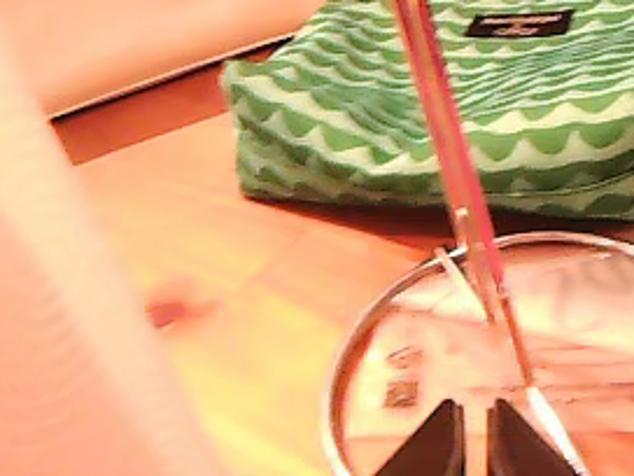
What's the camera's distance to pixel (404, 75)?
Its depth is about 499 mm.
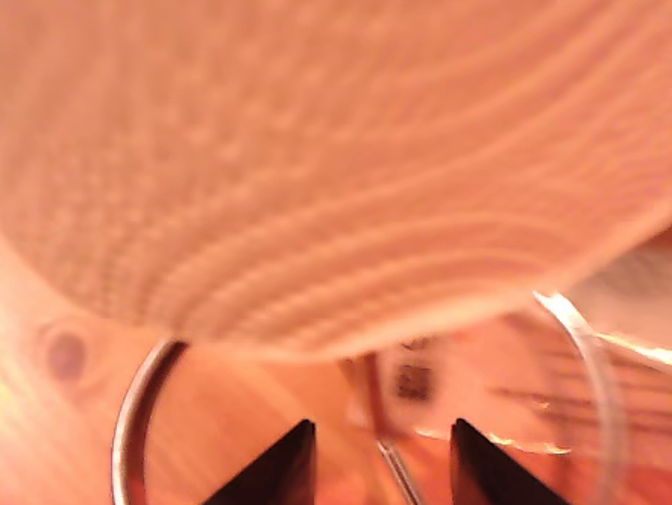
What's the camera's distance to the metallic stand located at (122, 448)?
Its depth is about 193 mm.
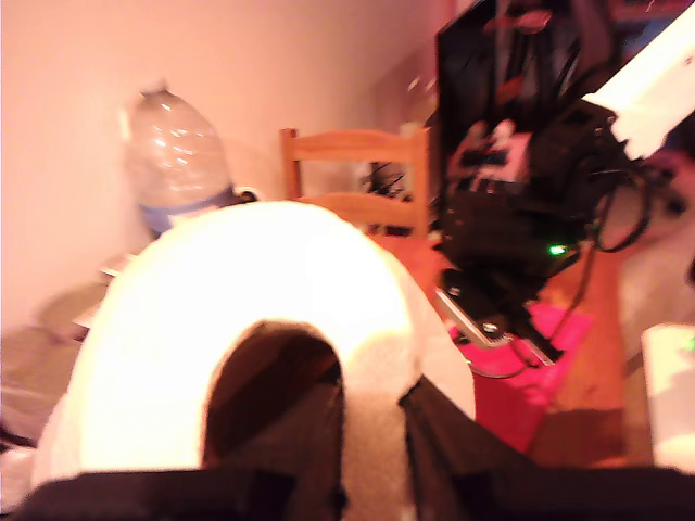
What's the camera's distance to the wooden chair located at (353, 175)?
Its depth is about 1458 mm.
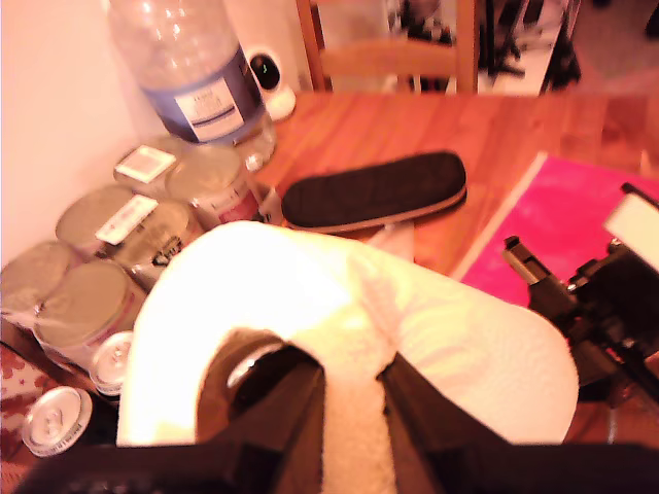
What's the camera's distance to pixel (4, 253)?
Its depth is about 566 mm.
